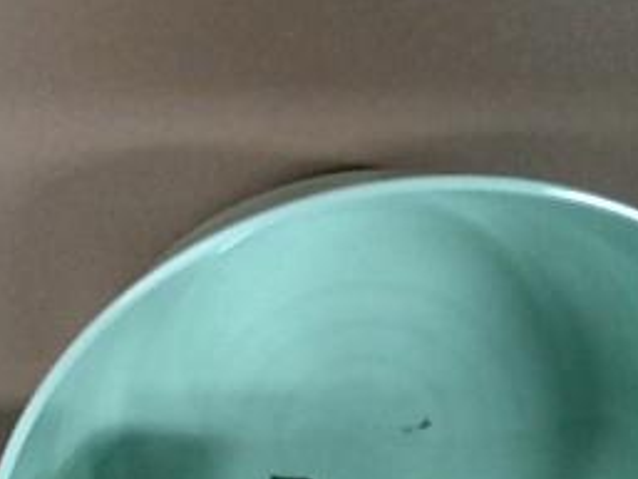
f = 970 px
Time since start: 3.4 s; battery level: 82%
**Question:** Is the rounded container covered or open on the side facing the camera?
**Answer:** It is open, with its inside in view.

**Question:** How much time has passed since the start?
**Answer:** 3.4 s have passed since the start.

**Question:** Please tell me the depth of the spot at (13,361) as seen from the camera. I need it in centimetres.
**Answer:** 16.3 cm.

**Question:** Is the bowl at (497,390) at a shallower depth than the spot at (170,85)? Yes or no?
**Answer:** No.

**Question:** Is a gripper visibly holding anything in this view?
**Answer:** No, no gripper is visible

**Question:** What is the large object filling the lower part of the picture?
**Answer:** A green bowl

